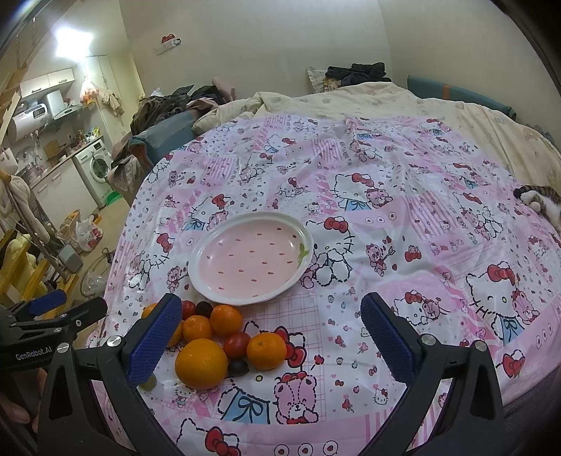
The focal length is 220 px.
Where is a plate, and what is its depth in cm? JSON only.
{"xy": [210, 288], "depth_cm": 29.8}
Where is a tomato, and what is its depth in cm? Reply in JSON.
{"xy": [237, 344], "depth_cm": 22.5}
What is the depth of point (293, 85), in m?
1.349
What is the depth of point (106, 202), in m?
2.126
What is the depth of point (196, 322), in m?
0.248
